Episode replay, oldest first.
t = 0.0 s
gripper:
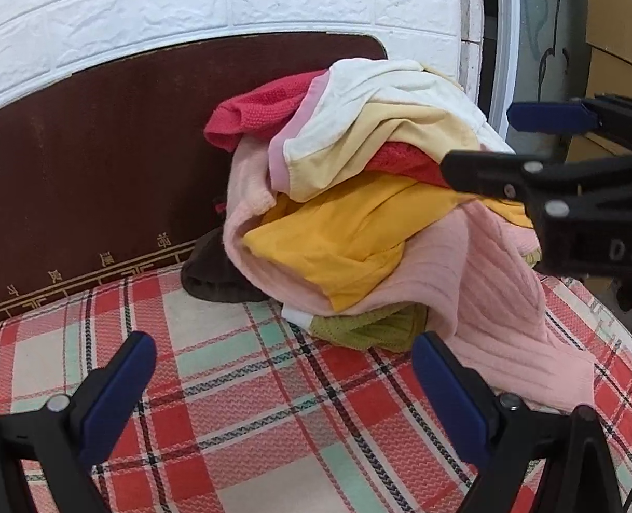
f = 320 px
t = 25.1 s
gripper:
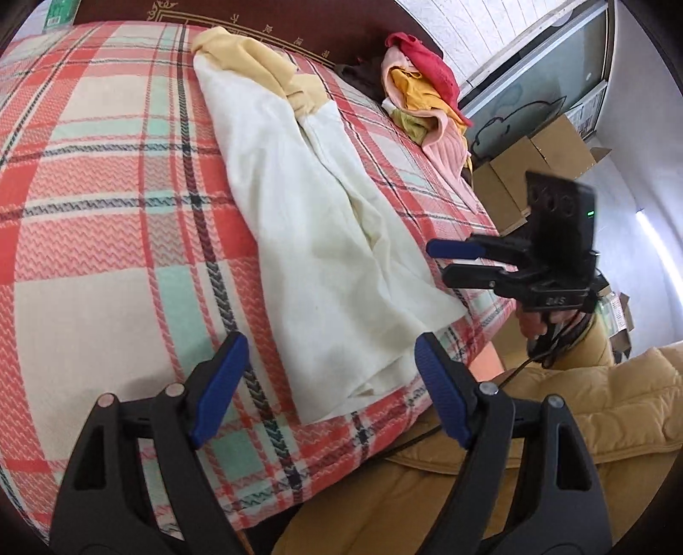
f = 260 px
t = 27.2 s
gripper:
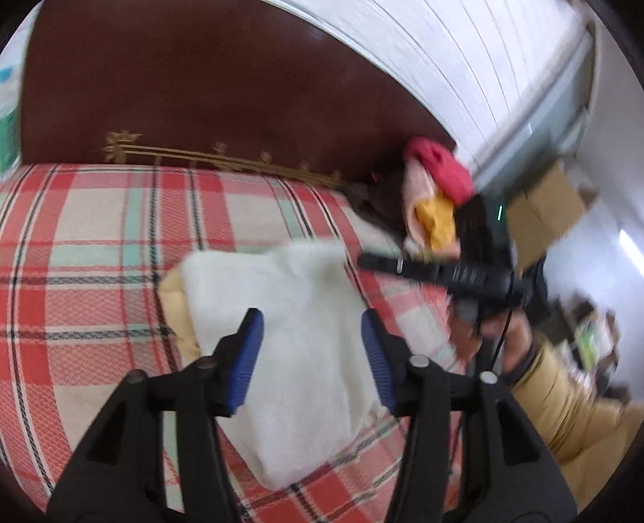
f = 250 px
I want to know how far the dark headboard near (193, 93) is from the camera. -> It's 22.0 centimeters away.
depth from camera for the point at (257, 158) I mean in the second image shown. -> I'd say 16.4 centimeters.
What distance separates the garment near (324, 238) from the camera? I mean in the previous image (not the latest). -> The camera is 16.9 centimeters from the garment near (324, 238).
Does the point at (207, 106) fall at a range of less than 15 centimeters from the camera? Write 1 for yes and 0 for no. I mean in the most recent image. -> 0
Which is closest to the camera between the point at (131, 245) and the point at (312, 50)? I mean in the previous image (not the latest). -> Looks like the point at (131, 245).
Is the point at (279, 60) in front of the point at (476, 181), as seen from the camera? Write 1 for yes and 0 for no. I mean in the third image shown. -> 1
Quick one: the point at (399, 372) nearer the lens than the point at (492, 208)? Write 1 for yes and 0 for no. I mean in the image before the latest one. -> 1
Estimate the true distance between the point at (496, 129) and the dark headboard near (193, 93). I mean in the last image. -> It's about 82.2 centimeters.
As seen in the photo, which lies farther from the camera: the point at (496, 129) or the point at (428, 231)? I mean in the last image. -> The point at (496, 129), I'd say.
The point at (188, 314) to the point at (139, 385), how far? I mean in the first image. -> That's roughly 22.0 centimeters.
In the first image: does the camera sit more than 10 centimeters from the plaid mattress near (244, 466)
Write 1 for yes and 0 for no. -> 1
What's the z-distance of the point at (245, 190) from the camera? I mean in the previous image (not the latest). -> Around 15.0 centimeters.
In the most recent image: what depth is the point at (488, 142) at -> I'd estimate 59.0 centimeters.
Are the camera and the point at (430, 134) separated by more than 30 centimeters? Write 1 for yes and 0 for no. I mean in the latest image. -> 1
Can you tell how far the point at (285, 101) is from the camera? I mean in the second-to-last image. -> The point at (285, 101) sits about 21.2 centimeters away.
